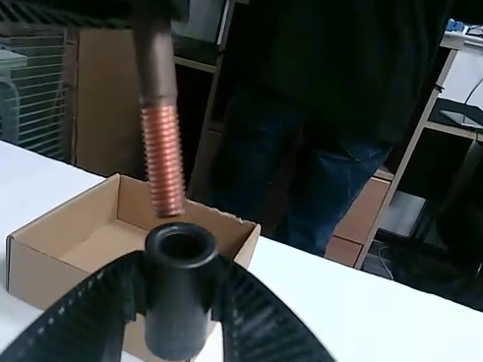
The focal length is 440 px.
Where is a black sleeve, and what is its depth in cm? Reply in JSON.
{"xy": [181, 303], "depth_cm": 12.6}
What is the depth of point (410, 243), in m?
2.065
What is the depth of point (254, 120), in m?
0.926
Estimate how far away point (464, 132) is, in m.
1.590
